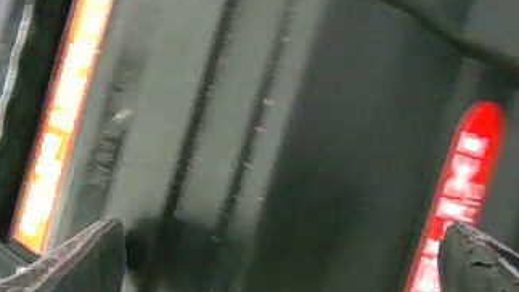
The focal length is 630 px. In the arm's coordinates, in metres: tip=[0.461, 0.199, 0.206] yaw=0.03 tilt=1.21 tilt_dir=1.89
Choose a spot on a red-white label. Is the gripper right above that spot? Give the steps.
Red-white label: at (469, 167)
Where the gripper would land: (280, 235)
Offset right in the image ≈ 0.029 m
Offset up in the image ≈ 0.021 m
Image right, in the arm's axes = (cos(yaw), sin(yaw)) = (cos(0.03), sin(0.03)) = (1.000, 0.030)
Image up, in the arm's axes = (-sin(yaw), cos(yaw)) = (-0.030, 1.000)
Move = offset right × image right + offset up × image up = 0.029 × (1.000, 0.030) + 0.021 × (-0.030, 1.000) = (0.028, 0.022) m
New position = tip + move = (0.461, 0.199) + (0.028, 0.022) = (0.489, 0.221) m
Length of the move = √(0.028² + 0.022²) = 0.036 m
Lined up (within 0.02 m)? 0.036 ≥ 0.02, so no
